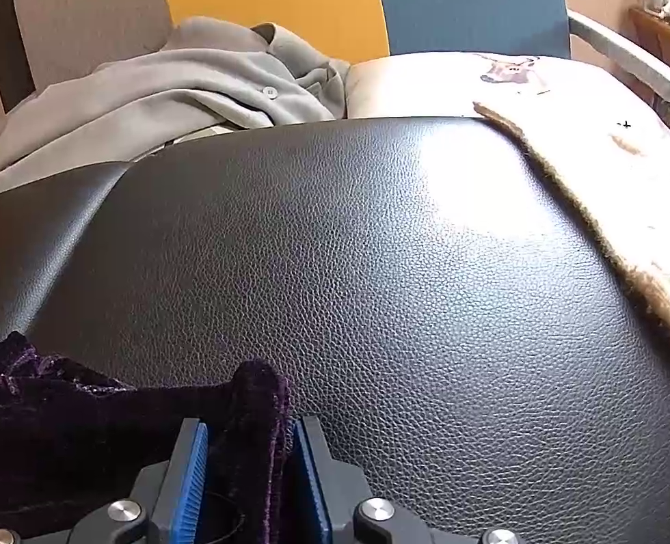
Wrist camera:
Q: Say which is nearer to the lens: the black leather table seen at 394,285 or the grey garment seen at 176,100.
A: black leather table
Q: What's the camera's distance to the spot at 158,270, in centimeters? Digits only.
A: 20.5
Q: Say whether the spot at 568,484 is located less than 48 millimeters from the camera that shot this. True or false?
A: False.
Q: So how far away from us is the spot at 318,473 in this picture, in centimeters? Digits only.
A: 8.8
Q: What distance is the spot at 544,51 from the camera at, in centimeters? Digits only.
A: 68.5
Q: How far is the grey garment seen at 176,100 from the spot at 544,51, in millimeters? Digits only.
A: 688
